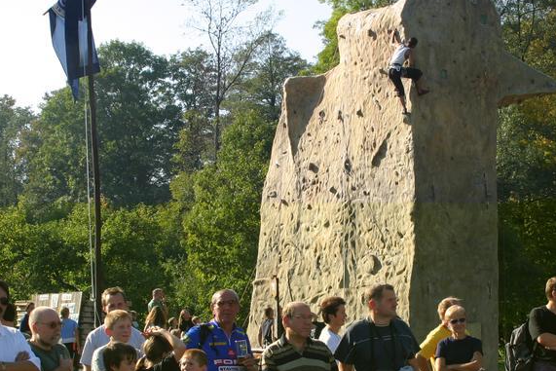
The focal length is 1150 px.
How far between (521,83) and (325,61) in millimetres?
24141

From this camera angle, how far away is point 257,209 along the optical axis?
37630mm

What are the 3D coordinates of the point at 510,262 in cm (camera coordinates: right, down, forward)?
(721, 238, 3530)

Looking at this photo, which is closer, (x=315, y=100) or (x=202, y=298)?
(x=315, y=100)

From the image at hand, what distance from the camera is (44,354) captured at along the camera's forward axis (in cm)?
789

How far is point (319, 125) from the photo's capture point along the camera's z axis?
18.3 metres

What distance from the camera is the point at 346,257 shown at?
55.9 ft

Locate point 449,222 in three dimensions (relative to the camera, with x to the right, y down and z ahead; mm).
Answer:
(2374, 511, 15825)

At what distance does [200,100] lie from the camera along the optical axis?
6189 cm

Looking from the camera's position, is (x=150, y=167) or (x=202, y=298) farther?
(x=150, y=167)

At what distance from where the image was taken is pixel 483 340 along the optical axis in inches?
616

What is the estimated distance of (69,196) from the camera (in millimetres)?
67720

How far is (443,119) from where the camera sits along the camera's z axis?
15901 mm

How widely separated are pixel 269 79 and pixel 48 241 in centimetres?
1577

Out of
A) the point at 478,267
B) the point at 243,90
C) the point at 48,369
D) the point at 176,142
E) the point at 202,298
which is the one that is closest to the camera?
the point at 48,369

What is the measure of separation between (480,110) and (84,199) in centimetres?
5183

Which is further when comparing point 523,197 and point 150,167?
point 150,167

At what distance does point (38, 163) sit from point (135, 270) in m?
32.0

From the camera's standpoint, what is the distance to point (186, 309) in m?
16.1

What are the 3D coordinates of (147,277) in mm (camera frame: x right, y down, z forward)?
(-4691, 3293, 41286)

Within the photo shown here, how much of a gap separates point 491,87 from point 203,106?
45.5 metres

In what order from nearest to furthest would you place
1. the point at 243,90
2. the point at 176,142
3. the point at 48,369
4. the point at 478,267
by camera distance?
1. the point at 48,369
2. the point at 478,267
3. the point at 243,90
4. the point at 176,142

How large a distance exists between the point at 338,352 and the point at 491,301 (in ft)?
26.4
